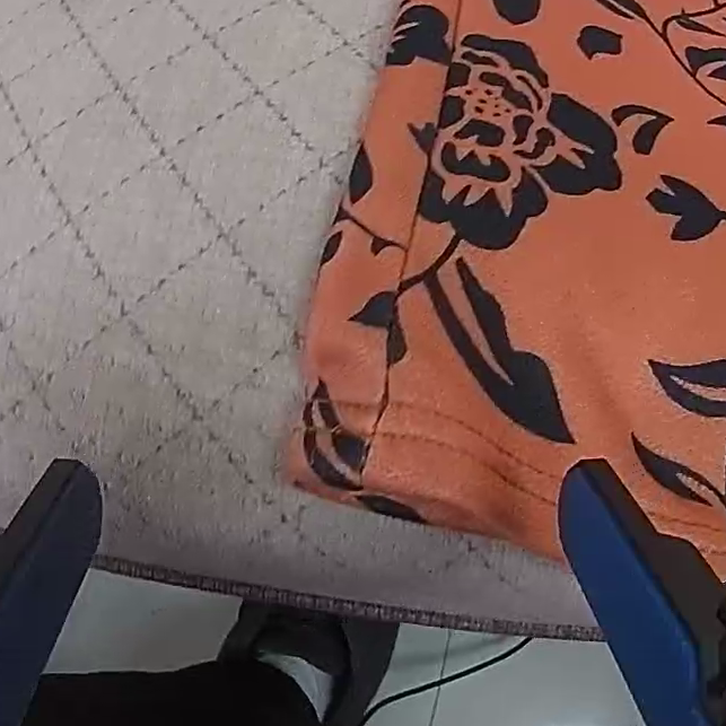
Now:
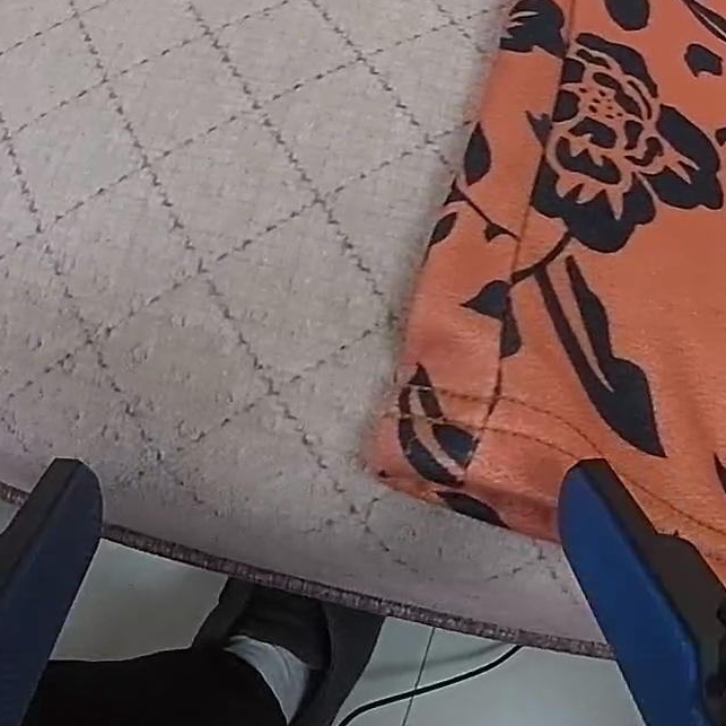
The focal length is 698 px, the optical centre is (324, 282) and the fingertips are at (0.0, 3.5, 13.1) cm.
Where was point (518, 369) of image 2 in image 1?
[404, 374]
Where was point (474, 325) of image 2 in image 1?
[361, 337]
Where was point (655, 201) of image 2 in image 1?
[547, 192]
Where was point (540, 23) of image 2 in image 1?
[421, 33]
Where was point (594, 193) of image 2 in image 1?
[482, 193]
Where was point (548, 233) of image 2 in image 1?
[435, 238]
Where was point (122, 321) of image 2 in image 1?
[60, 366]
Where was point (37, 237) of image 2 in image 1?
out of view
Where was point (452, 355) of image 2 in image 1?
[343, 368]
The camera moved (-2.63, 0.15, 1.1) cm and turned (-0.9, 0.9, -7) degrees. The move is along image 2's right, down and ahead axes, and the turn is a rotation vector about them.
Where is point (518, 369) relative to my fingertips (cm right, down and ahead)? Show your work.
Match in image 1: (404, 374)
Lens distortion: small
Without the rotation = (404, 374) rotated by (0.9, -0.9, 7) degrees = (382, 371)
Shift in x = 382 - 518 = -136 px
Pixels from centre = 382 - 324 = 58 px
Depth = (focal length × move right - pixels from centre × move ahead) / shift = (698 × (-2.63) - 58 × 1.1) / (-136) = (-1835.74 - 63.8) / (-136) = -1899.54 / (-136) = 14.0 cm
Right of the camera = (x - centre x) × depth / focal length = (518 - 324) × 14.0 / 698 = 3.9 cm
Down from the camera = (y - centre y) × depth / focal length = (369 - 282) × 14.0 / 698 = 1.7 cm
Offset = (right, down, depth) - fingertips = (3.9, 1.7, 14.0) - (0.0, 3.5, 13.1) = (3.9, -1.8, 0.9) cm
Between the fingers? maybe
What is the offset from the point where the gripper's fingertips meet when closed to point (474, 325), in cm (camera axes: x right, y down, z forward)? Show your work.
Match in image 1: (361, 337)
Lens distortion: small
Without the rotation = (361, 337) rotated by (0.9, -0.9, 7) degrees = (344, 329)
Shift in x = 344 - 474 = -130 px
Pixels from centre = 344 - 324 = 20 px
Depth = (focal length × move right - pixels from centre × move ahead) / shift = (698 × (-2.63) - 20 × 1.1) / (-130) = (-1835.74 - 22) / (-130) = -1857.74 / (-130) = 14.3 cm
Right of the camera = (x - centre x) × depth / focal length = (474 - 324) × 14.3 / 698 = 3.1 cm
Down from the camera = (y - centre y) × depth / focal length = (325 - 282) × 14.3 / 698 = 0.9 cm
Offset = (right, down, depth) - fingertips = (3.1, 0.9, 14.3) - (0.0, 3.5, 13.1) = (3.1, -2.6, 1.2) cm
Between the fingers? no
